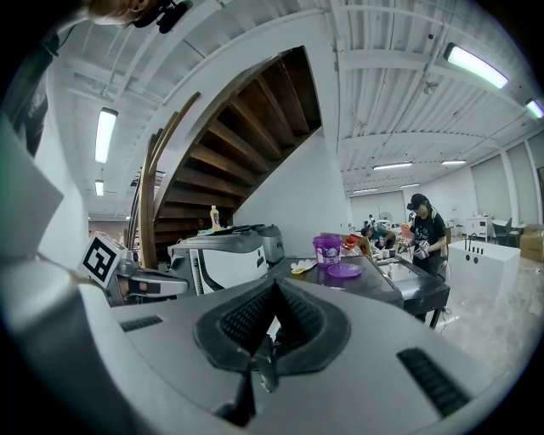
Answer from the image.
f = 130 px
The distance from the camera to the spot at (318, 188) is 1.74 m.
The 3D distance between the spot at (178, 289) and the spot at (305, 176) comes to 1.87 m.
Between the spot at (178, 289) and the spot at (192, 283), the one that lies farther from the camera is the spot at (192, 283).
